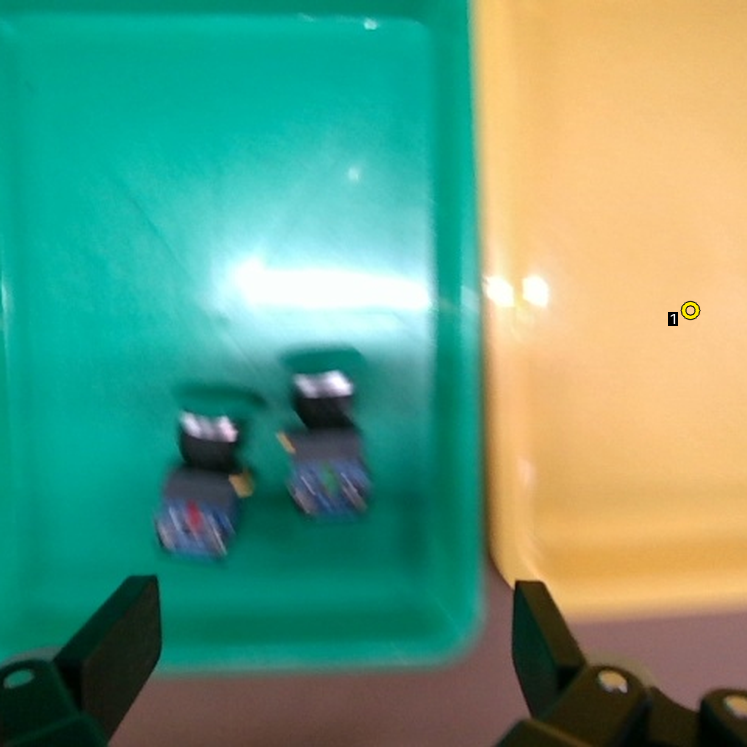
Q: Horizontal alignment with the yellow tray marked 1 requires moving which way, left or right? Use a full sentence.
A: Relative to my fingers, the yellow tray marked 1 is on my right.
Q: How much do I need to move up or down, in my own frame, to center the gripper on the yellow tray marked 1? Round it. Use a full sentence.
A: For the arm to point straight at the yellow tray marked 1, its up/down shift in the gripper's own frame is 8 cm up.
